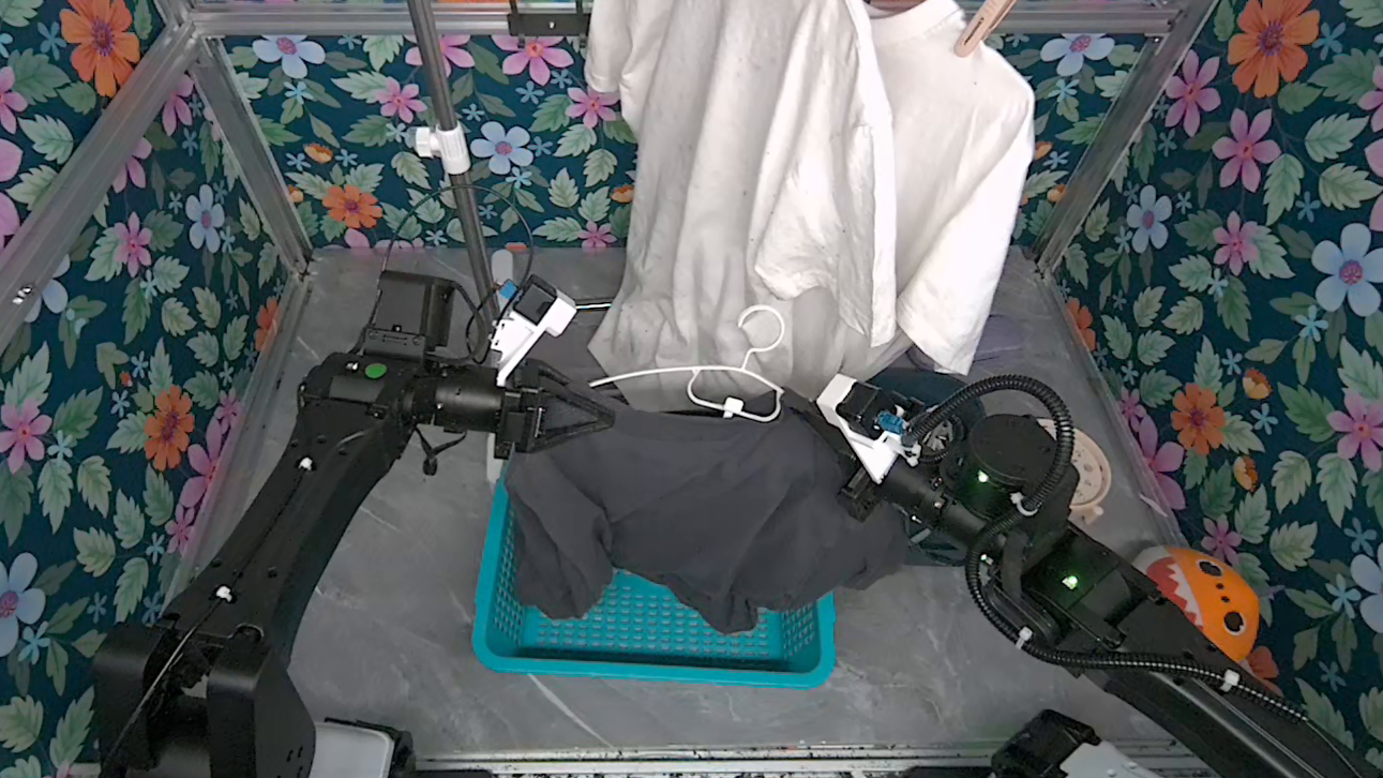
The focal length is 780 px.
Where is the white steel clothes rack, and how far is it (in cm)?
(441, 149), 77.8 cm
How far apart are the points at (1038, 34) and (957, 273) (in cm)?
48.4
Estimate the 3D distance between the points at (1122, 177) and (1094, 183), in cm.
4.0
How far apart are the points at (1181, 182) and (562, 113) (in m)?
0.796
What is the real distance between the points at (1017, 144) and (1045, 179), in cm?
64.5
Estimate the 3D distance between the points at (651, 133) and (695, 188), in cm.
11.0
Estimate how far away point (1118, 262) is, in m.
1.104
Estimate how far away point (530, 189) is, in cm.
117.8
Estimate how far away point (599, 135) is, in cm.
110.4
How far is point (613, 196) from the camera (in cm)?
118.6
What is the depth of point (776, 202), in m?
0.717
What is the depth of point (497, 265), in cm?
116.5
